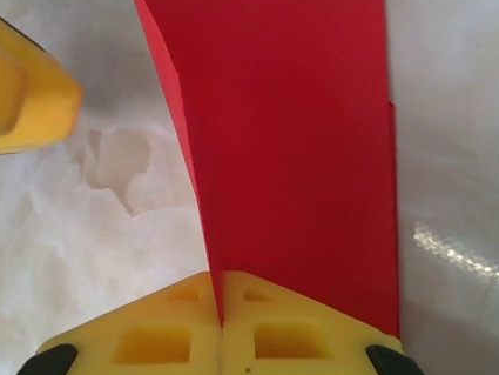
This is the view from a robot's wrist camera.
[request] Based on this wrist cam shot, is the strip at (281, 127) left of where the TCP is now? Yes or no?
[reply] No
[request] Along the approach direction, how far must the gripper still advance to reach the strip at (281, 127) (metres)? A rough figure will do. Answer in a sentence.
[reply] Along where the gripper points, the separation between its tips and the strip at (281, 127) is 0.04 metres.
